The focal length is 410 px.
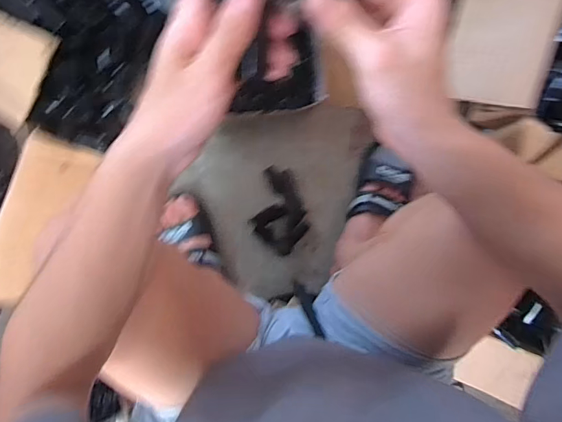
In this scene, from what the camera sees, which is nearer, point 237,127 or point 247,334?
point 247,334

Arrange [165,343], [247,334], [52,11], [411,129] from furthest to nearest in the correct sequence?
[52,11] → [247,334] → [165,343] → [411,129]

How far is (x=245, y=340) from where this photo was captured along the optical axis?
1.800 ft

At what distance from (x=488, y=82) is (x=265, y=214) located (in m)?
0.431

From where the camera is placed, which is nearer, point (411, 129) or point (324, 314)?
point (411, 129)

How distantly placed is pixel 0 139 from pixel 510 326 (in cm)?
87.4

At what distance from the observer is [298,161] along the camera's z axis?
2.615ft

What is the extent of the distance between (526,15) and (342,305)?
0.482 meters

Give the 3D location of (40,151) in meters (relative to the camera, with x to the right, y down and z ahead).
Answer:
(-0.375, -0.092, 0.642)

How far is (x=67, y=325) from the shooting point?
0.304 m

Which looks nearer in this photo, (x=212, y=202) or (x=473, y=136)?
(x=473, y=136)

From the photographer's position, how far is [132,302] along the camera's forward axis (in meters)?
0.346

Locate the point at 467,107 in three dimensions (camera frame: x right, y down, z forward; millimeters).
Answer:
(301, -166, 663)

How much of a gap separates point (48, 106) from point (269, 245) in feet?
1.446

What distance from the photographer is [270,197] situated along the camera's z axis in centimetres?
78.2

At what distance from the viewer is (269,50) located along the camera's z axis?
11.64 inches

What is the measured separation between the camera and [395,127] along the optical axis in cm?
27.9

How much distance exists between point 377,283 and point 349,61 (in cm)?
29.9

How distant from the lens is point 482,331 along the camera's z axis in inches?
17.86

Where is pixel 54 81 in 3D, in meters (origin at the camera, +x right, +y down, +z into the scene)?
(-0.352, -0.201, 0.640)

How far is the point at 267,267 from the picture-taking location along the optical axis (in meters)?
0.808

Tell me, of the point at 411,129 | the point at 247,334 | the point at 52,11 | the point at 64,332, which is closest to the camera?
the point at 411,129

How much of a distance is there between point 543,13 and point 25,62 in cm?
75.2
